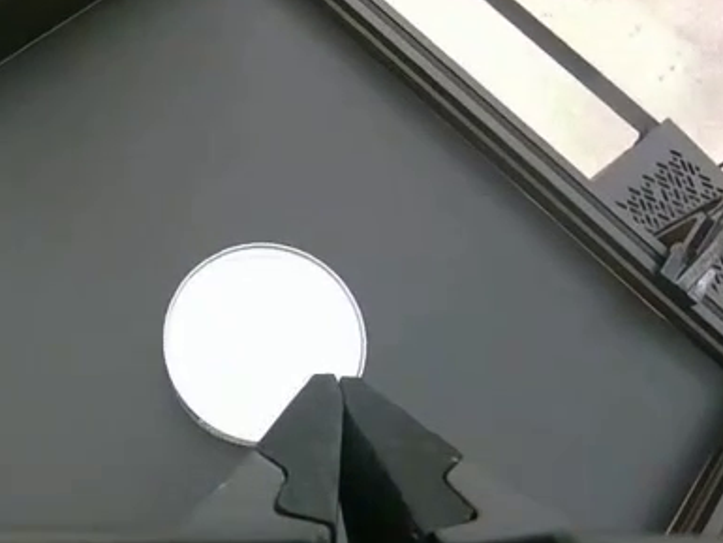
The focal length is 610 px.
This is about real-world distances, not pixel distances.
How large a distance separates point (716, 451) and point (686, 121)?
62.11 inches

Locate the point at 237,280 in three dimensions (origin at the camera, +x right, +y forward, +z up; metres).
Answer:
(-0.053, 0.255, -0.004)

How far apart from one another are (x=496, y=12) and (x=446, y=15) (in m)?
0.15

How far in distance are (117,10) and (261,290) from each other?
0.621 ft

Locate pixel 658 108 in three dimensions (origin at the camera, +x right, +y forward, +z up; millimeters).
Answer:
(751, 1679, 417)

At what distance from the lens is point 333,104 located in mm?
342

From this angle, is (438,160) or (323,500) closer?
(323,500)

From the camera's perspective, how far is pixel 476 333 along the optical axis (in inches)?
12.46

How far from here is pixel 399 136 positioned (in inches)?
13.64

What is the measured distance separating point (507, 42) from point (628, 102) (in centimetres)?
34.1

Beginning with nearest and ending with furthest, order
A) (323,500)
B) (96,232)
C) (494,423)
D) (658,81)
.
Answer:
(323,500) → (96,232) → (494,423) → (658,81)

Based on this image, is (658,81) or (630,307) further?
(658,81)

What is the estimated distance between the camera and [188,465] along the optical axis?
0.25 metres

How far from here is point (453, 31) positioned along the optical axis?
62.26 inches

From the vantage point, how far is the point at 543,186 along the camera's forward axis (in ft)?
1.15

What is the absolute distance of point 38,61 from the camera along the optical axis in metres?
0.30

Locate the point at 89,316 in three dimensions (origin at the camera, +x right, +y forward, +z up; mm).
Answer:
(-124, 263, -20)

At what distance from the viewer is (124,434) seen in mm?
250

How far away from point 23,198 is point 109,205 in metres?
0.04

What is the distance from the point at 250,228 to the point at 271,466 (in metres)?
0.24

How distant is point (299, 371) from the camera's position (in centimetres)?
25.0

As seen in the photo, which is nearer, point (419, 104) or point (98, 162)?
point (98, 162)

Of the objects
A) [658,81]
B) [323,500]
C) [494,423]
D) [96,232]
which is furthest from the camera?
[658,81]
